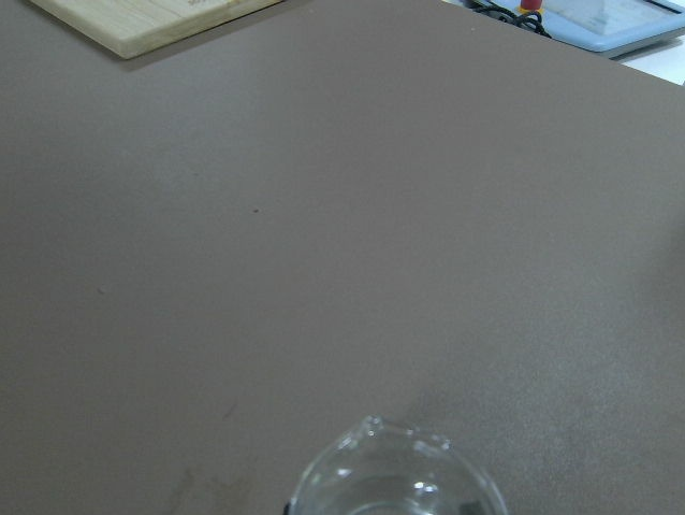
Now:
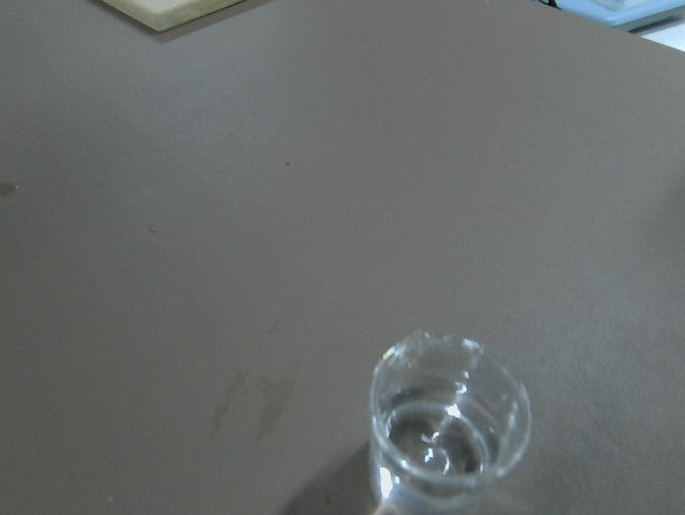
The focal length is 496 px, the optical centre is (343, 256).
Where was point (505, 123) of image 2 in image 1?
[491, 164]
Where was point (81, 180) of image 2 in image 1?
[26, 230]
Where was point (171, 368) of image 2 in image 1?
[110, 464]
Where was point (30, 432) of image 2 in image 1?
out of view
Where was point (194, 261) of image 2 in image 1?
[145, 329]
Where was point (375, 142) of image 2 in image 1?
[351, 186]
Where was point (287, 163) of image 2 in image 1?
[255, 211]
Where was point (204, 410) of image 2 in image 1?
out of view
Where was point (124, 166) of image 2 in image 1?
[75, 213]
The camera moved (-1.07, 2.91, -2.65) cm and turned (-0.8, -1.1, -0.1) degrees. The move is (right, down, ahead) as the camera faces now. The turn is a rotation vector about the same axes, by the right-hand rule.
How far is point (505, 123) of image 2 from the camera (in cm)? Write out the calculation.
In image 1: (491, 164)
Lens distortion: small
With the camera's turn undone = (491, 164) rotated by (0.8, 1.1, 0.1) degrees = (502, 157)
Parallax in y = 157 - 123 = 34 px
Pixels from centre = 157 - 256 = -99 px
Depth = (focal length · move down - pixels from centre · move ahead) / parallax = (496 · 2.91 - (-99) · (-2.65)) / 34 = (1443.36 - 262.35) / 34 = 1181.01 / 34 = 34.7 cm
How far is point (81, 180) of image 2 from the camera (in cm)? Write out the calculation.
In image 1: (26, 230)
Lens distortion: small
With the camera's turn undone = (26, 230) rotated by (0.8, 1.1, 0.1) degrees = (39, 223)
Parallax in y = 223 - 180 = 43 px
Pixels from centre = 223 - 256 = -33 px
Depth = (focal length · move down - pixels from centre · move ahead) / parallax = (496 · 2.91 - (-33) · (-2.65)) / 43 = (1443.36 - 87.45) / 43 = 1355.91 / 43 = 31.5 cm
